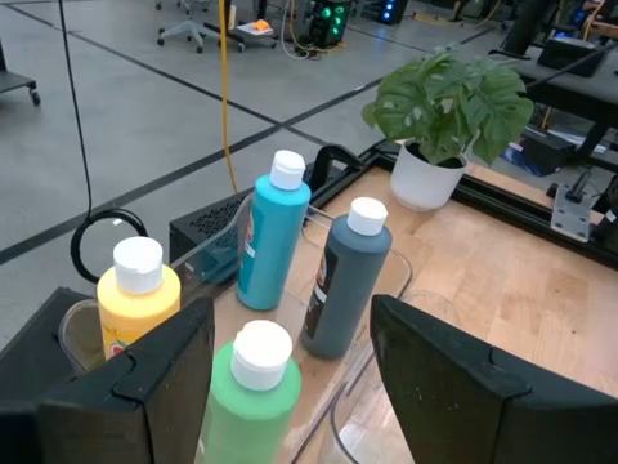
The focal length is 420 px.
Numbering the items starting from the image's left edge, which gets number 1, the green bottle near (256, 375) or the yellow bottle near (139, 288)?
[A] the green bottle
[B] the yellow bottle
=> B
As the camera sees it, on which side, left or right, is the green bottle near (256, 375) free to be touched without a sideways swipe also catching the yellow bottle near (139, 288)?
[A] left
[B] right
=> B
